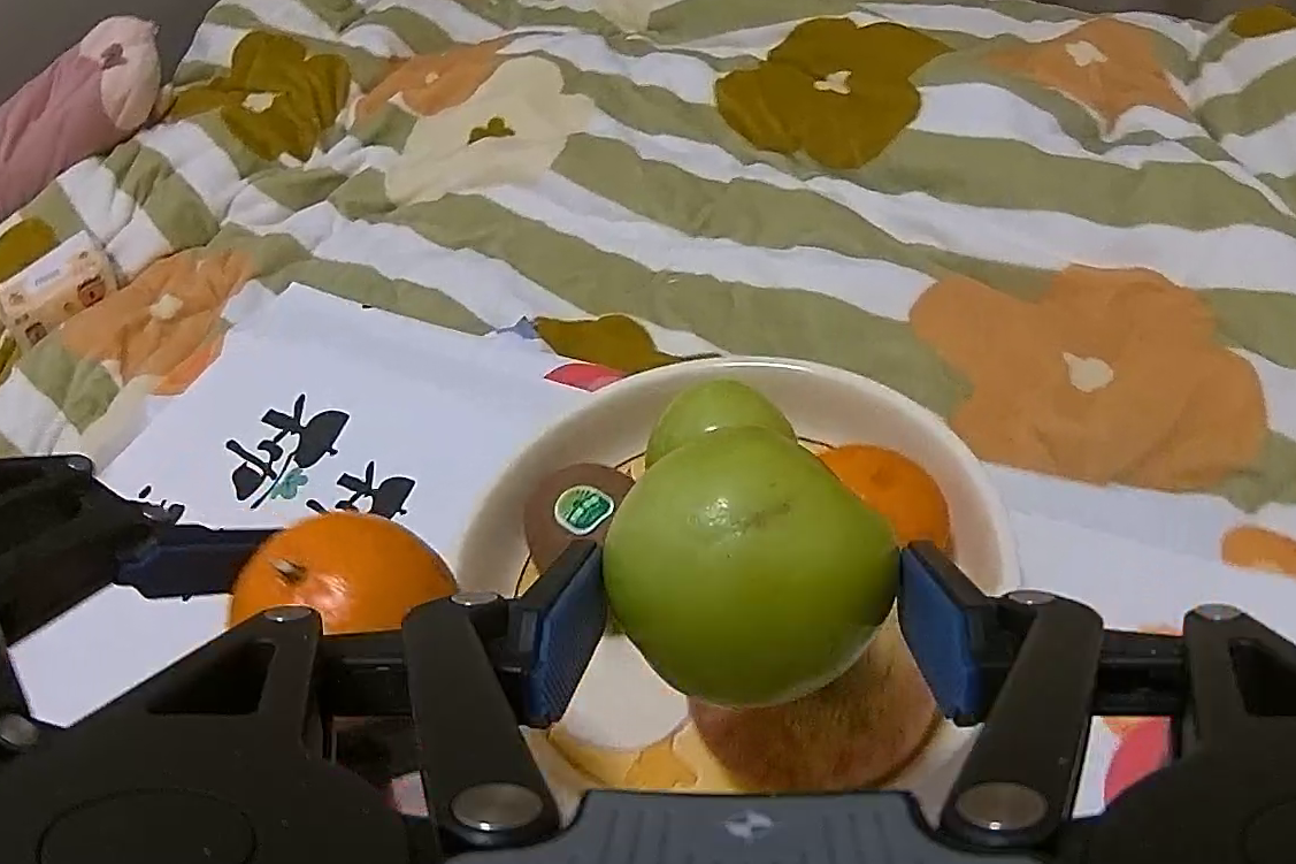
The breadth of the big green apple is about 0.05 meters.
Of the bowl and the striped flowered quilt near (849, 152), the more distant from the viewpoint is the striped flowered quilt.
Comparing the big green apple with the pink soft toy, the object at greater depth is the pink soft toy.
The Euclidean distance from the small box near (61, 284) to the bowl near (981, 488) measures 1.00 meters.
